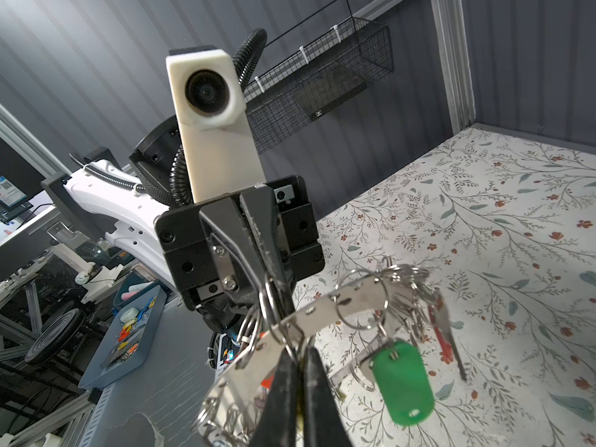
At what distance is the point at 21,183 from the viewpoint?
0.68 metres

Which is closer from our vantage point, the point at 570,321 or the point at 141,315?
the point at 570,321

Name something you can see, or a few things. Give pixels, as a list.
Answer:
- grey metal keyring (343, 306)
- green tag (402, 382)

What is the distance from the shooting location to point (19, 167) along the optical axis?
660 millimetres

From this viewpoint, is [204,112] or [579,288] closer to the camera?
[204,112]

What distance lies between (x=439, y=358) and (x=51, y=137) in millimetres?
898

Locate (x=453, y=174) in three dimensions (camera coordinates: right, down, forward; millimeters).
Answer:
(380, -112, 602)

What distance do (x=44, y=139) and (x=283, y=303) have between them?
0.80 metres

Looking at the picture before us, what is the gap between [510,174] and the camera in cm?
51.6

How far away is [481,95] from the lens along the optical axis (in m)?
0.68

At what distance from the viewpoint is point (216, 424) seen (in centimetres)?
9.7

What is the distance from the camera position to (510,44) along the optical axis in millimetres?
535

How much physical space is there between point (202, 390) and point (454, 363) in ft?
1.52

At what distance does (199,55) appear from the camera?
0.12 metres

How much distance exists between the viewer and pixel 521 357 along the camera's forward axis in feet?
1.02

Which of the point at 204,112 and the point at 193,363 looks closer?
the point at 204,112

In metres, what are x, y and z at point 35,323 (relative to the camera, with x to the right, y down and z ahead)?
(-2.577, 0.922, 2.521)

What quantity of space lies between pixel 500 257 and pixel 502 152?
298 mm
